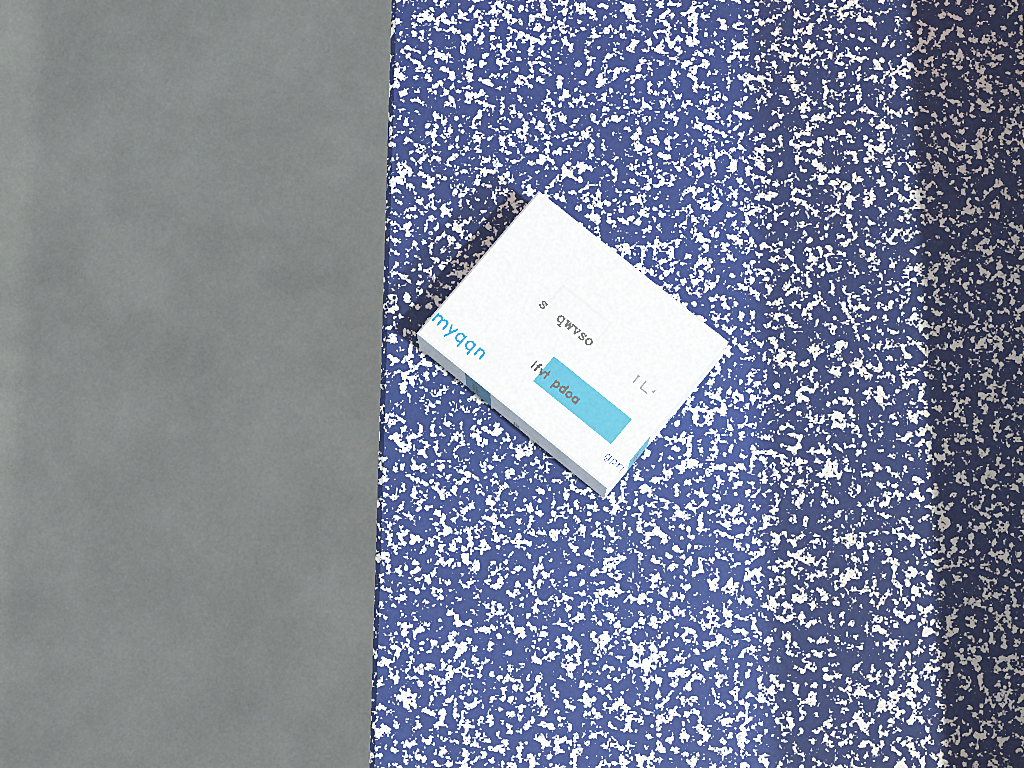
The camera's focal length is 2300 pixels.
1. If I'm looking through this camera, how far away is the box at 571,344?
about 82.5 cm
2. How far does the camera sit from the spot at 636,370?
about 82.3 cm
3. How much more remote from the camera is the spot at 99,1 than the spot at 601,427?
about 77.6 cm
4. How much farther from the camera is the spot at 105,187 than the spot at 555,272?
about 73.8 cm
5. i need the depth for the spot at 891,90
about 87.1 cm
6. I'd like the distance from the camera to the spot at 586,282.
about 82.9 cm
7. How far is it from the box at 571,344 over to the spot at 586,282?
about 2.4 cm
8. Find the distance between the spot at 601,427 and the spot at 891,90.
about 17.7 cm
